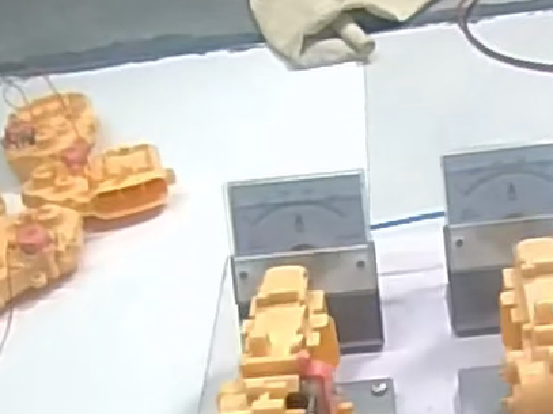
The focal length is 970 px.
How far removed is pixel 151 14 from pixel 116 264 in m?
0.441

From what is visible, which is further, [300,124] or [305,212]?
[300,124]

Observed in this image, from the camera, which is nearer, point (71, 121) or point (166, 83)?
point (71, 121)

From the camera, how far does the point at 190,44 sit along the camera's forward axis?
3.102 ft

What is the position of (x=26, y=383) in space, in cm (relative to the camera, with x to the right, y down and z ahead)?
(-14.6, 10.4, 59.1)

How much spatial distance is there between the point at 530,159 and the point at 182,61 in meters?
0.531

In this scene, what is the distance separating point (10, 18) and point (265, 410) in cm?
88.0

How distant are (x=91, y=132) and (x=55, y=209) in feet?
0.452

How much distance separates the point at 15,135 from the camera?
29.85 inches

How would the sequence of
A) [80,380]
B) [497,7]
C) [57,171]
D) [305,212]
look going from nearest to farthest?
[305,212] < [80,380] < [57,171] < [497,7]

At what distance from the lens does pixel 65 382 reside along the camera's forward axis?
0.600m

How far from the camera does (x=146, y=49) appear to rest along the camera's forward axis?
0.952 metres

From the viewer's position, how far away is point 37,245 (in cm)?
62.7

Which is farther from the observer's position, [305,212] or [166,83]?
[166,83]

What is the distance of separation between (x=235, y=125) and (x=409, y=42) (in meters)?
0.191

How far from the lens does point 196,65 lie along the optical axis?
2.933 ft

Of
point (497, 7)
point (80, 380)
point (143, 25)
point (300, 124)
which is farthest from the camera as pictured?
point (143, 25)

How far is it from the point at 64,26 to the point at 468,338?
0.732m

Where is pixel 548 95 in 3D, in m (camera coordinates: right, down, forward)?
(0.216, -0.089, 0.752)

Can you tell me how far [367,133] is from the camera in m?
0.758

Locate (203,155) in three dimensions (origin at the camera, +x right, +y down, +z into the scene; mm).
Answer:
(-55, -40, 753)

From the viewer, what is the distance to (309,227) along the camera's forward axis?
434mm

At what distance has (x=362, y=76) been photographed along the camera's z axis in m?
0.833
